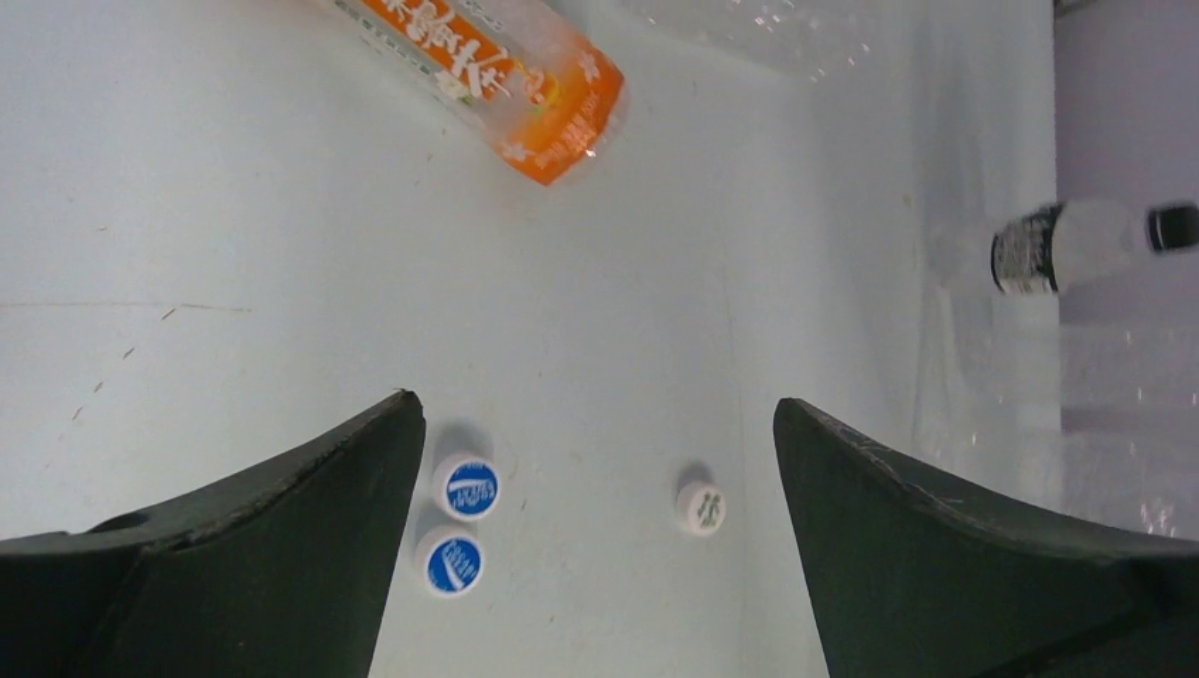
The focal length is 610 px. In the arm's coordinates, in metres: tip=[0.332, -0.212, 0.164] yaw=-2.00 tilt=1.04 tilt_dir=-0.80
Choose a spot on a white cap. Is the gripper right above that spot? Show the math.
White cap: pixel (464, 476)
Going straight down, the gripper lands at: (422, 394)
Offset right in the image ≈ 0.015 m
Offset up in the image ≈ -0.038 m
Image right, in the arm's axes = (cos(yaw), sin(yaw)) = (cos(-2.00), sin(-2.00)) = (-0.416, -0.909)
Image up, in the arm's axes = (-sin(yaw), cos(yaw)) = (0.909, -0.416)
Move = offset right * image right + offset up * image up = 0.015 * (-0.416, -0.909) + (-0.038) * (0.909, -0.416) = (-0.041, 0.002) m
Goal = tip + move = (0.332, -0.212) + (-0.041, 0.002) = (0.291, -0.210) m
Distance to move = sqrt((-0.041)^2 + 0.002^2) = 0.041 m
Lined up (within 0.02 m)? 0.041 >= 0.02, so no
